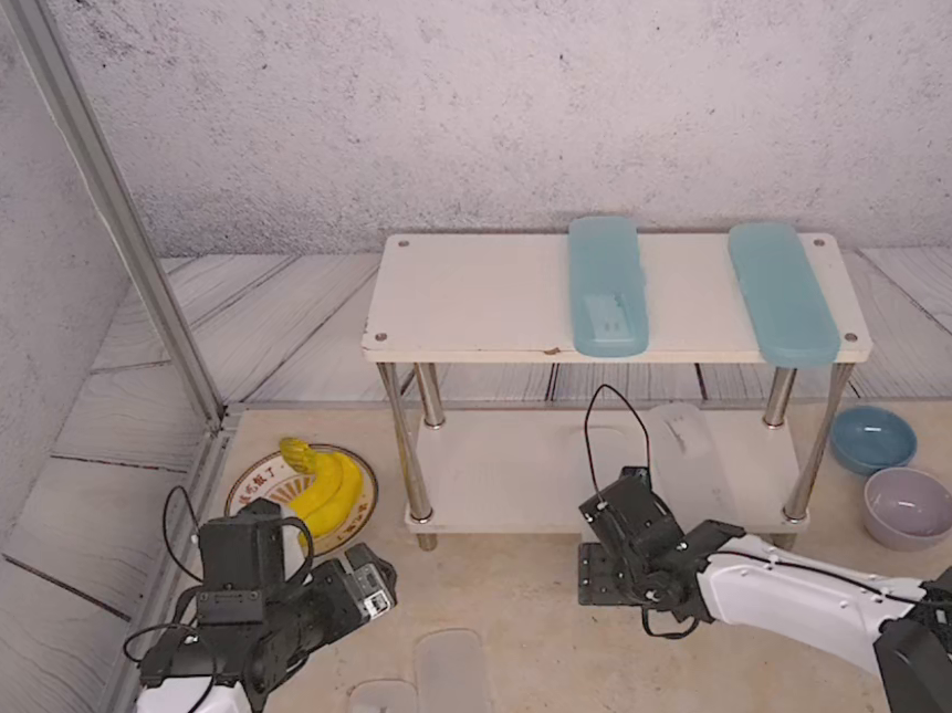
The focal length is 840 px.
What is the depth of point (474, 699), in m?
0.935
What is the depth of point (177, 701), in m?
0.535
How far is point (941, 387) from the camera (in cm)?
126.1
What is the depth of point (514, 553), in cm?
107.1
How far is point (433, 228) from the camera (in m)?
1.056
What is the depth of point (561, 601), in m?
1.026
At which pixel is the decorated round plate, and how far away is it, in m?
(268, 476), 1.145 m
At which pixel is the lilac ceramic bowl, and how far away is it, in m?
(905, 509), 1.081 m
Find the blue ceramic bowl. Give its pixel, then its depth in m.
(867, 440), 1.169 m
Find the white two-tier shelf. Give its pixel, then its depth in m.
(497, 423), 1.127 m
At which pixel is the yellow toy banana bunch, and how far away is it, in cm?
(328, 492), 106.5 cm
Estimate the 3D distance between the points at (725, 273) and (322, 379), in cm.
64.5
